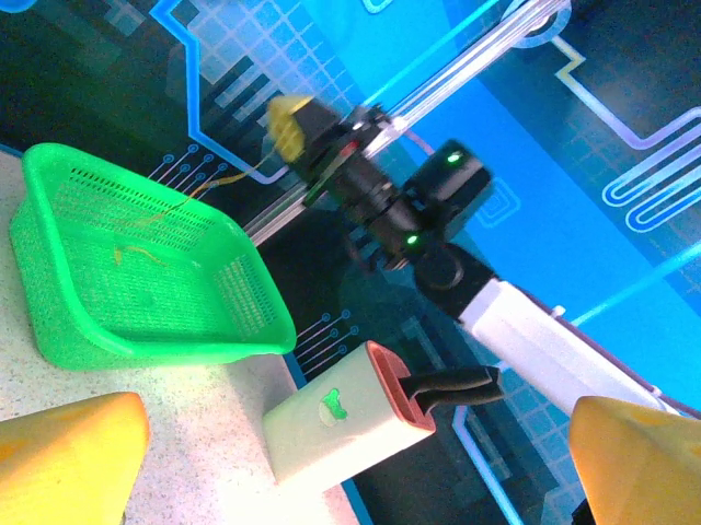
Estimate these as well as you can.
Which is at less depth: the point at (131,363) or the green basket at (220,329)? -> The point at (131,363)
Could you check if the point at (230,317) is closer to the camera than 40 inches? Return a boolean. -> True
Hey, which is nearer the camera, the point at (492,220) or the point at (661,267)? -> The point at (661,267)
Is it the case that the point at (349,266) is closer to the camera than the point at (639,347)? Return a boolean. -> False
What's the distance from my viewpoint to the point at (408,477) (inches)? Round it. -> About 28 inches
